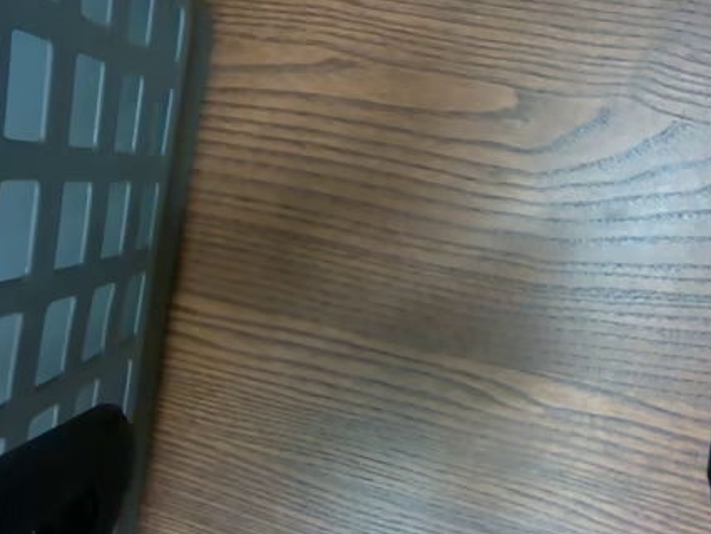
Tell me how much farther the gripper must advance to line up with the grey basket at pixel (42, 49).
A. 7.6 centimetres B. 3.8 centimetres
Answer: A
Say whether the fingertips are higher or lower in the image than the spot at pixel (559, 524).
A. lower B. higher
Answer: B
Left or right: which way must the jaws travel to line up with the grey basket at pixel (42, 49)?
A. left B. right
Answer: A
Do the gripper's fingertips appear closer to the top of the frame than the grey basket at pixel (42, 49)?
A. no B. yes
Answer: A
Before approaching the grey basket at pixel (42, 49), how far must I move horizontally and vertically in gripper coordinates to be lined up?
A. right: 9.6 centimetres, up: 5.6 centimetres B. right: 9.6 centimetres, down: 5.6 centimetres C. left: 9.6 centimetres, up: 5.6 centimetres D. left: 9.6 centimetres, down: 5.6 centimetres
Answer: C
